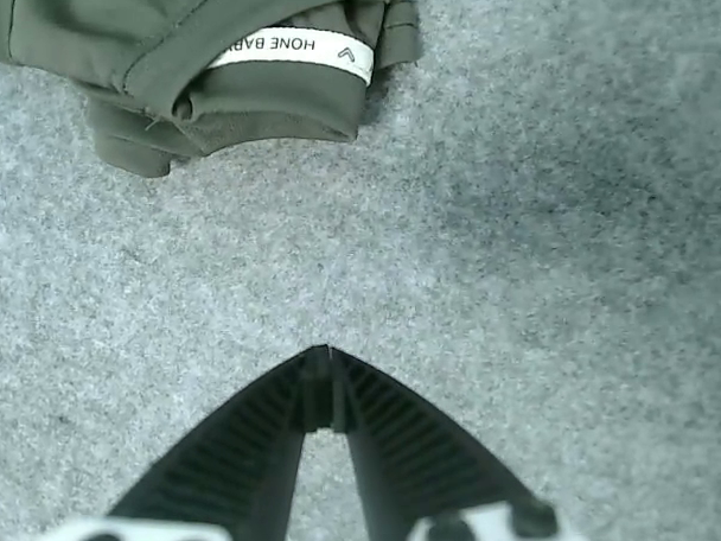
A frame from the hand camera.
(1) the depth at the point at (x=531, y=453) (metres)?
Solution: about 0.205 metres
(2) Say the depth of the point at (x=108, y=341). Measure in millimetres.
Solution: about 217 millimetres
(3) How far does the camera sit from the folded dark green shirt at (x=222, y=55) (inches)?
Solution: about 6.0 inches
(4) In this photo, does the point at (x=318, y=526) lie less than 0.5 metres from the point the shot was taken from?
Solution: yes
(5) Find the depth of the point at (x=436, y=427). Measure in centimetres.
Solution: about 10.0 centimetres
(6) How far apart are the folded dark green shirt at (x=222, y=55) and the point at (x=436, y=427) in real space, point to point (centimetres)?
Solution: about 11.8 centimetres
